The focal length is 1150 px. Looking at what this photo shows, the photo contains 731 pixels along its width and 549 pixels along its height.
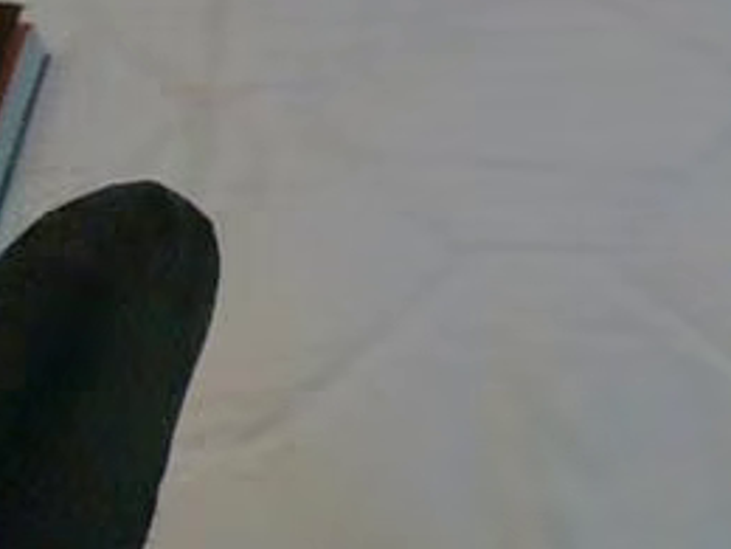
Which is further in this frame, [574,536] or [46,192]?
[46,192]

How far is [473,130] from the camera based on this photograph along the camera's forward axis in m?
0.357

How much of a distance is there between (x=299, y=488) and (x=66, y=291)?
0.722ft

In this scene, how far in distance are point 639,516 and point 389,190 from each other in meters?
0.123

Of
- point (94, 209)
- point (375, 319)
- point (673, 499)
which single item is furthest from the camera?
point (375, 319)

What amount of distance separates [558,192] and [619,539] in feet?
0.344

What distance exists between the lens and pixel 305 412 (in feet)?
1.002

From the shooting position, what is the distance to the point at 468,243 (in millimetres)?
330

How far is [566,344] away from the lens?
0.305 metres

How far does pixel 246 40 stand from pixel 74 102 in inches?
2.41

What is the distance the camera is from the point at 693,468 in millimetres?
283

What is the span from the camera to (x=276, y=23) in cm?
40.6

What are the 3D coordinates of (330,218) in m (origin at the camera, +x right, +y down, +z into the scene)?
(-0.010, -0.017, 0.344)

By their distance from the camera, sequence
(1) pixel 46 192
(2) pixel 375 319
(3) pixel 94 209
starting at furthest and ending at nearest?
(1) pixel 46 192, (2) pixel 375 319, (3) pixel 94 209

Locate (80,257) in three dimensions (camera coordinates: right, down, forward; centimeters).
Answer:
(-2.1, -0.1, 8.7)

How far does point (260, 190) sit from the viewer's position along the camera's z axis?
1.163ft

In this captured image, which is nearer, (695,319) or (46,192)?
(695,319)

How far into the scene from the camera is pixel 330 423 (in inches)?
11.92

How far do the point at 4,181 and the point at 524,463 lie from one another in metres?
0.187

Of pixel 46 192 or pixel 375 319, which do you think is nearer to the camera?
pixel 375 319

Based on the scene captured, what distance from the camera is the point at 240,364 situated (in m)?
0.317

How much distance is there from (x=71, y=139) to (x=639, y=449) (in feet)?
0.682

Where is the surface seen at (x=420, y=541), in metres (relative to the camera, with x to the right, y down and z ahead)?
(0.014, 0.065, 0.285)
